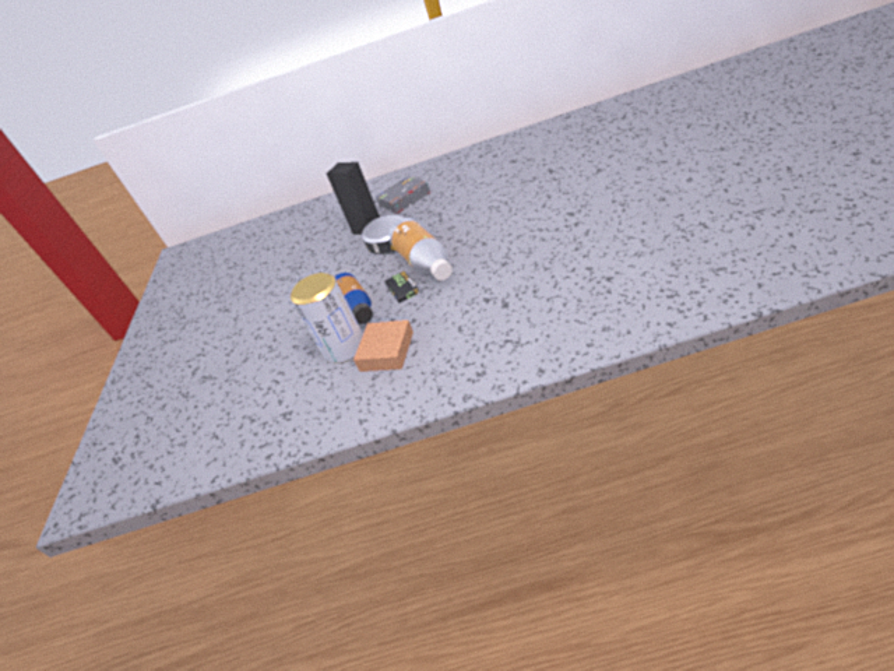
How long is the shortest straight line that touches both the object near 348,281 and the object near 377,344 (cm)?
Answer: 2.5 centimeters
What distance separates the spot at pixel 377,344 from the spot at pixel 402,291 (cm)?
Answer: 13.7 centimeters
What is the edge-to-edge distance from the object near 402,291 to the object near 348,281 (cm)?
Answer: 3.8 centimeters
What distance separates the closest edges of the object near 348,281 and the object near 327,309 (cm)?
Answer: 0.7 centimeters
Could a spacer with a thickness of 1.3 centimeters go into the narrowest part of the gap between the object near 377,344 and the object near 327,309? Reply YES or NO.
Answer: NO
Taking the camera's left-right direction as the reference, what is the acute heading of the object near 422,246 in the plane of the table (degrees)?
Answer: 63°
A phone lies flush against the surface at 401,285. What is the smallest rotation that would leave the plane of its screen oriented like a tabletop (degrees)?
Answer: 0°
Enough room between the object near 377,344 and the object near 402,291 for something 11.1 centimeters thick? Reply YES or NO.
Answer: NO
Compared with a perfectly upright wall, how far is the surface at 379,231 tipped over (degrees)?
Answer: 89°
